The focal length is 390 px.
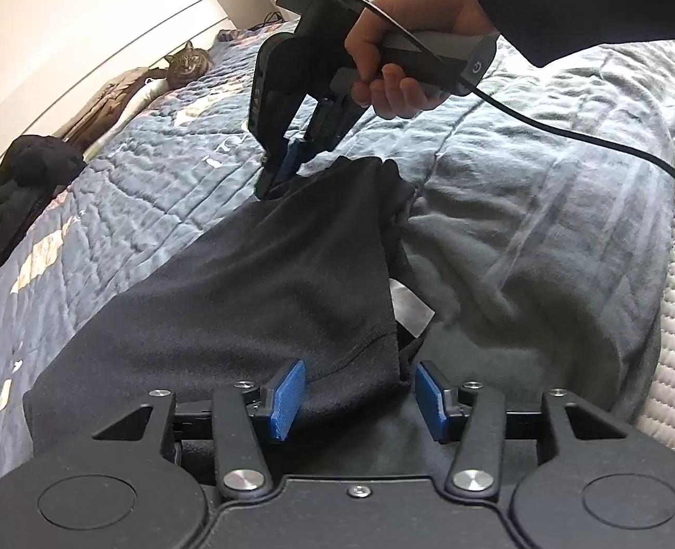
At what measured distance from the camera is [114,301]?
0.921ft

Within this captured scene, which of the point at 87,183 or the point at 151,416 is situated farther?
the point at 87,183

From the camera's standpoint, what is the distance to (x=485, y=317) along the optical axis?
0.179 metres

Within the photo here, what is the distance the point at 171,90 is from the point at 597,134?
57.30 inches

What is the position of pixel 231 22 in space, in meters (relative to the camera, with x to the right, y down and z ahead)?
(-0.556, -1.275, 1.636)

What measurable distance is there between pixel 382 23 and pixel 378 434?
0.231 metres

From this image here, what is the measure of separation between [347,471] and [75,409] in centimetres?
17.8

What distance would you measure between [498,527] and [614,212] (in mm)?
201

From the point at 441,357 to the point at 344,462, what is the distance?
6.6 cm

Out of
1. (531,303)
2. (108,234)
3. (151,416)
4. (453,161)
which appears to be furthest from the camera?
(108,234)

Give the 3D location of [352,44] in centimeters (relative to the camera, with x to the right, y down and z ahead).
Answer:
(0.8, -14.8, 22.0)

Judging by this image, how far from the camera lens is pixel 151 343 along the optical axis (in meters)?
0.226

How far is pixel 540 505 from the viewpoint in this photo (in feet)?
0.160

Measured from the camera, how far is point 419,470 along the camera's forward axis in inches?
5.65

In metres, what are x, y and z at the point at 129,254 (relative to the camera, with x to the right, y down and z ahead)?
(-0.245, -0.023, 0.413)

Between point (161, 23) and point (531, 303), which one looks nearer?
point (531, 303)

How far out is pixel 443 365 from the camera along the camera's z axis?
0.561 feet

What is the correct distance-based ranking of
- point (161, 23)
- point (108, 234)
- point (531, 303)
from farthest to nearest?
point (161, 23) > point (108, 234) > point (531, 303)

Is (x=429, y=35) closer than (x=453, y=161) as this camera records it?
Yes

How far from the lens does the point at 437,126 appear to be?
0.993 ft

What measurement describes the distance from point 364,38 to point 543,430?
0.234m

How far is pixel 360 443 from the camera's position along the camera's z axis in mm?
163

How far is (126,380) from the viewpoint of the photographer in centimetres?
20.6
